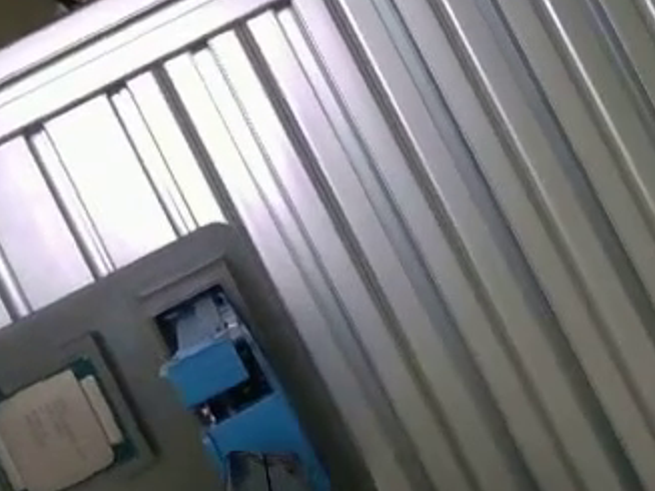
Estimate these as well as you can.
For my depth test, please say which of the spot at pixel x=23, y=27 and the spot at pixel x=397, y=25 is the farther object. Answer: The spot at pixel x=23, y=27.
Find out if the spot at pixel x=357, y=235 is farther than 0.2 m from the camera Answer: Yep.
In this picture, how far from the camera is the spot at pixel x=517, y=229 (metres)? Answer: Roughly 0.353 m.
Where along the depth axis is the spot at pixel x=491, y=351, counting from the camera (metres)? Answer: Roughly 0.354 m.
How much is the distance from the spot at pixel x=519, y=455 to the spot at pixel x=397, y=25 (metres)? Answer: Roughly 0.191 m.
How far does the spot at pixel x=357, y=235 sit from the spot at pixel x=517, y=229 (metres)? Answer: Roughly 0.069 m.
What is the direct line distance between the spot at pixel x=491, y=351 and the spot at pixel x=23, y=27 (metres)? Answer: Roughly 0.970 m.
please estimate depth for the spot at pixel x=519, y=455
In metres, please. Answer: Roughly 0.359 m.
